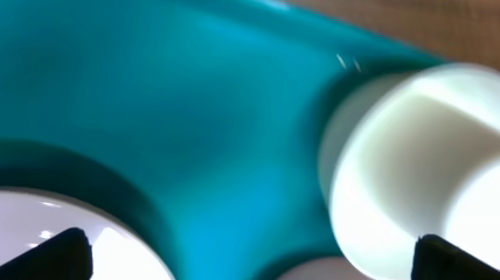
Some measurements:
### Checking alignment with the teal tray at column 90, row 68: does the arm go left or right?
Left, judging by the image.

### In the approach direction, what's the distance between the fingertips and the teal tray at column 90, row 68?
10.3 centimeters from the fingertips.

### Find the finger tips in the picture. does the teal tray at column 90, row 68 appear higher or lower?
In the picture, the teal tray at column 90, row 68 appears higher than the finger tips.

